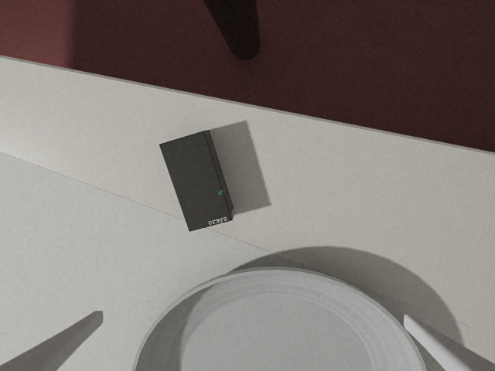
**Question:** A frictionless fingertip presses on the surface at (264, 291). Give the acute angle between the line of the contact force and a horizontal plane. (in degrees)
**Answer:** 72

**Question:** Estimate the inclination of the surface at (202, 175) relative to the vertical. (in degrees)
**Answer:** 90

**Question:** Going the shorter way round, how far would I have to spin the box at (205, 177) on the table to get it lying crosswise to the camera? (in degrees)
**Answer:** 74

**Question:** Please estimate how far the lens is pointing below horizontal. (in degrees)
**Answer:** 77

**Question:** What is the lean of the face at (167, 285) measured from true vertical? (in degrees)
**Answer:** 90

